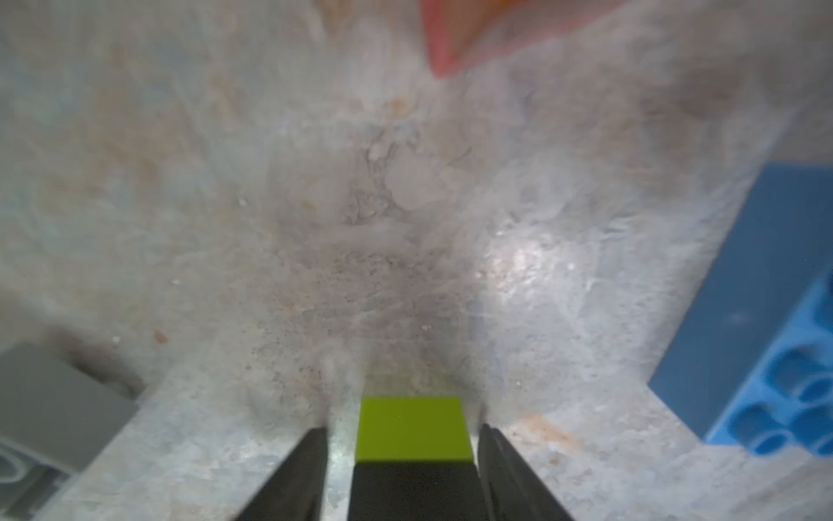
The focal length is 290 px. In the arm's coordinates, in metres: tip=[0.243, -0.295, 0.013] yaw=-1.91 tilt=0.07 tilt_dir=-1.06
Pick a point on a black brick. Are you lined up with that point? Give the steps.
Black brick: at (414, 491)
Spot straight below the gripper: (404, 439)
Gap right in the image ≈ 0.002 m
Gap up in the image ≈ 0.016 m, ignoring height (the point only appears below the landing spot because of the viewpoint)
Image right, in the arm's axes = (cos(yaw), sin(yaw)) = (cos(-1.91), sin(-1.91)) = (-0.333, -0.943)
Image up, in the arm's axes = (-sin(yaw), cos(yaw)) = (0.943, -0.333)
Move = gap right × image right + gap up × image up = 0.002 × (-0.333, -0.943) + 0.016 × (0.943, -0.333) = (0.014, -0.007) m
Goal = tip + move = (0.243, -0.295) + (0.014, -0.007) = (0.257, -0.302) m
Length of the move = √(0.014² + (-0.007)²) = 0.016 m
Lined up (within 0.02 m)? 0.016 < 0.02, so yes
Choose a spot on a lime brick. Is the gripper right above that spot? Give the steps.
Lime brick: at (412, 429)
Spot straight below the gripper: (404, 439)
Gap right in the image ≈ 0.003 m
Gap up in the image ≈ 0.017 m
Image right, in the arm's axes = (cos(yaw), sin(yaw)) = (cos(-1.91), sin(-1.91)) = (-0.333, -0.943)
Image up, in the arm's axes = (-sin(yaw), cos(yaw)) = (0.943, -0.333)
Move = gap right × image right + gap up × image up = 0.003 × (-0.333, -0.943) + 0.017 × (0.943, -0.333) = (0.015, -0.008) m
Goal = tip + move = (0.243, -0.295) + (0.015, -0.008) = (0.258, -0.303) m
Length of the move = √(0.015² + (-0.008)²) = 0.017 m
Lined up (within 0.02 m)? 0.017 < 0.02, so yes
